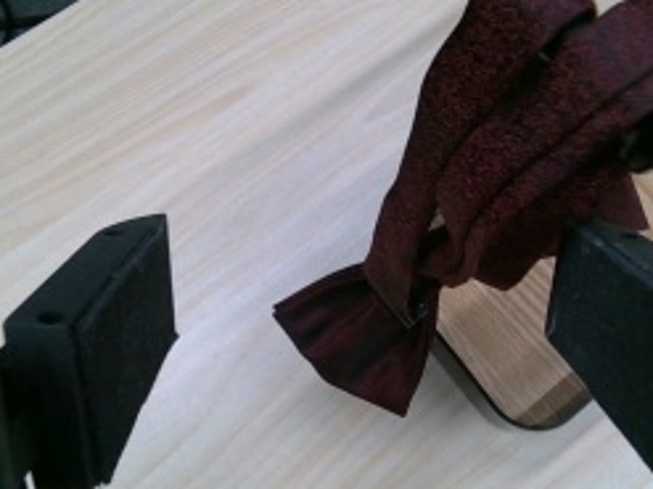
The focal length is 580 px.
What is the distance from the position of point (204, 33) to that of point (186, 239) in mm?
124

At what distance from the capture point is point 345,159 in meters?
0.288

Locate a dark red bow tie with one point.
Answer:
[506,151]

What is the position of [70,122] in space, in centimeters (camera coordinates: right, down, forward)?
(-13.7, -6.5, 30.7)

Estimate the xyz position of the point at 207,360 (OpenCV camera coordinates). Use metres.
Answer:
(-0.053, 0.052, 0.257)

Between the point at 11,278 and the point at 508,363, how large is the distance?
0.235 m

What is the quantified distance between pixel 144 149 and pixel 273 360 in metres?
0.131

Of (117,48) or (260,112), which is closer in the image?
(260,112)

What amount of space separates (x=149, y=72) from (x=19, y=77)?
75 millimetres

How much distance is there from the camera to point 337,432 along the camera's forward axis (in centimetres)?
24.2

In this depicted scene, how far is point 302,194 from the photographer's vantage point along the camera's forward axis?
28.3 centimetres

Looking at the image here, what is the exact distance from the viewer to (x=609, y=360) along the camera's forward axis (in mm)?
91

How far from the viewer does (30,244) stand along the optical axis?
28.3cm

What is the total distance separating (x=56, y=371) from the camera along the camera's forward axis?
2.80 inches

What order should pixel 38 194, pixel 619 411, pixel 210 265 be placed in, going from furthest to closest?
pixel 38 194 → pixel 210 265 → pixel 619 411

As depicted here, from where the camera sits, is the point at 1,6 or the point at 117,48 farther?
the point at 1,6

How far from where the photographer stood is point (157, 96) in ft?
1.015

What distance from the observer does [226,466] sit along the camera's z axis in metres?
0.240
